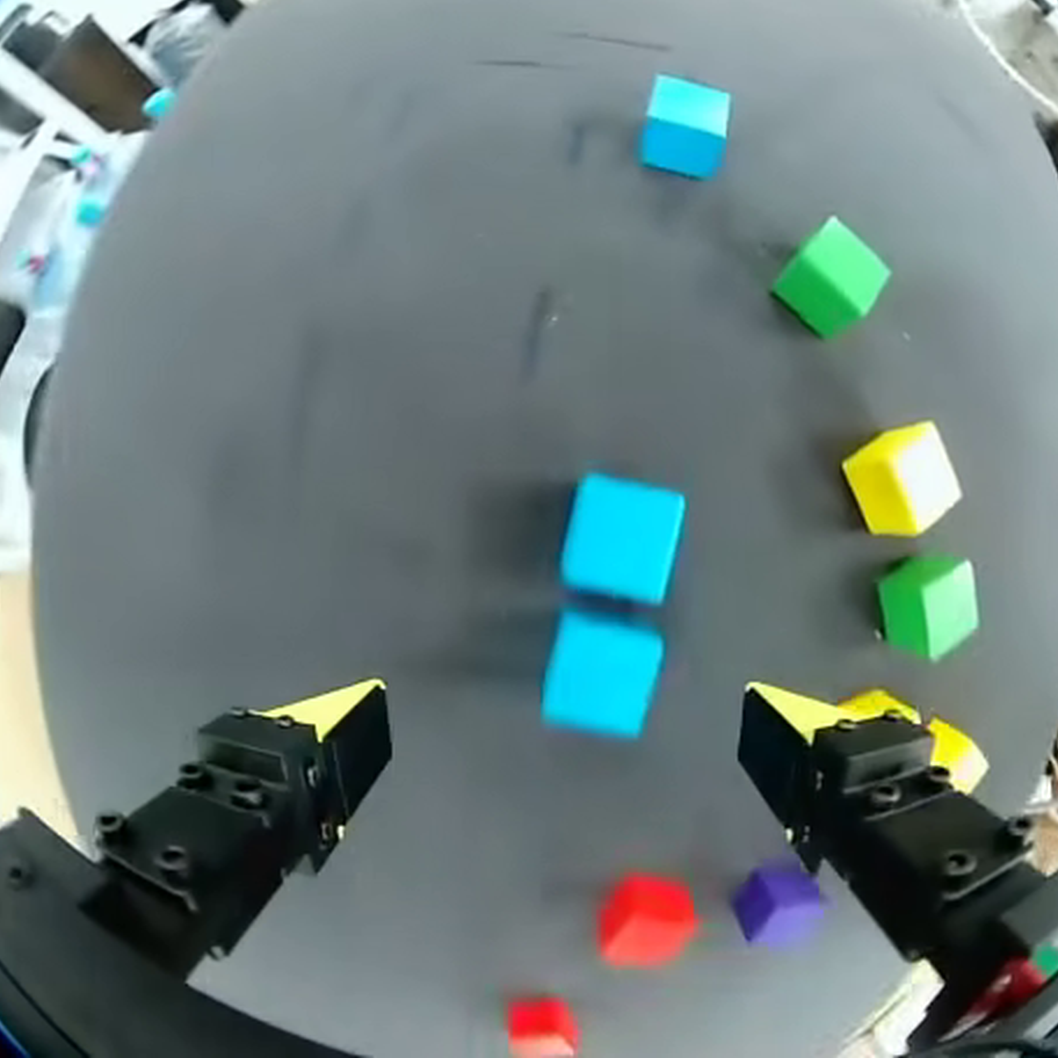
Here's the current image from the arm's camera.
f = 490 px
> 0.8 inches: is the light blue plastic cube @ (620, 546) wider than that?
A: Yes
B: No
A
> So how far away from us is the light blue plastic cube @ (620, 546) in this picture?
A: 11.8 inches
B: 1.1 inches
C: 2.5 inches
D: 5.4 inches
D
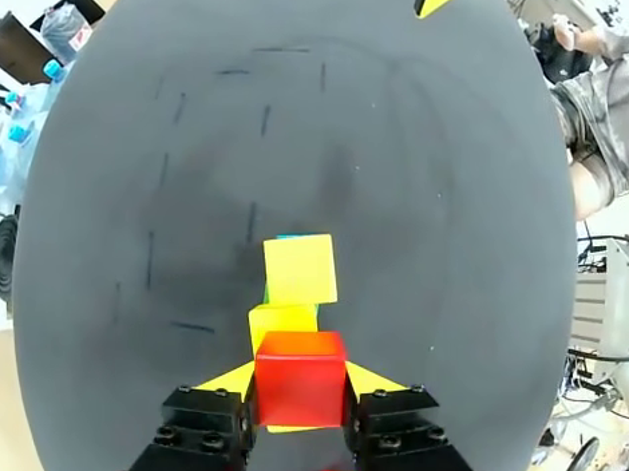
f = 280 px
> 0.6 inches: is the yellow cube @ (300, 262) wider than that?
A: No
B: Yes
B
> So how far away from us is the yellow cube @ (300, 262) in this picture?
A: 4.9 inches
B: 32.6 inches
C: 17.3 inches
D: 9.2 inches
A
